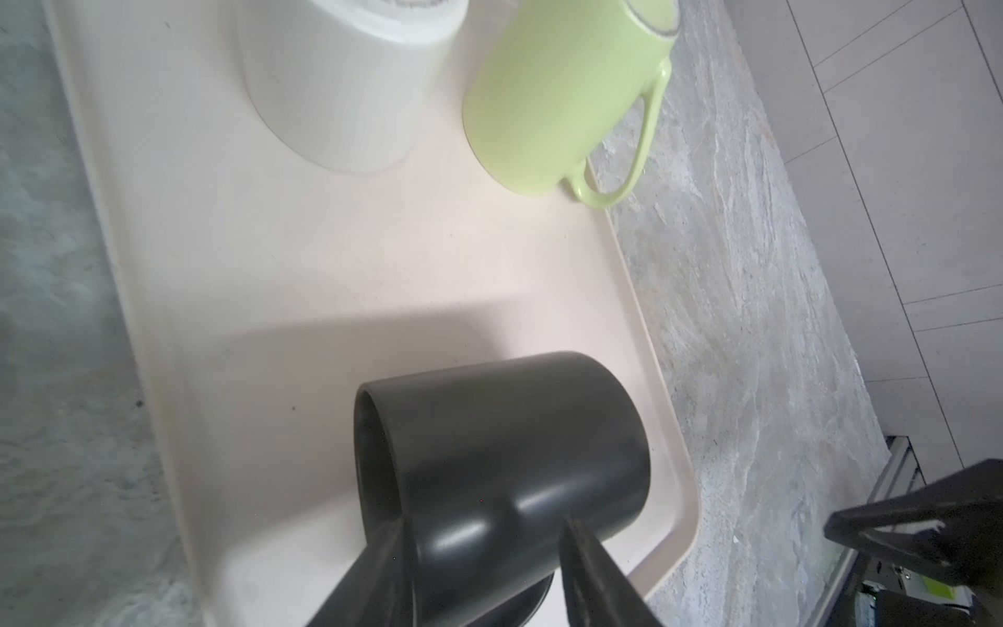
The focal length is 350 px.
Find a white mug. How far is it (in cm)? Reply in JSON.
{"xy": [342, 61], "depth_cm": 12.6}
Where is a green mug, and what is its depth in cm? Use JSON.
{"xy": [580, 55], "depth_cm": 16.4}
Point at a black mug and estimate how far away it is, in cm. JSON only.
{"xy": [496, 449], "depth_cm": 11.0}
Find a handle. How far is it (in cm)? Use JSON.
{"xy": [597, 199], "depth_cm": 24.7}
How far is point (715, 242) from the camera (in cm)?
36.1
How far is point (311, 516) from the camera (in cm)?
14.7
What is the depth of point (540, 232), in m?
0.241
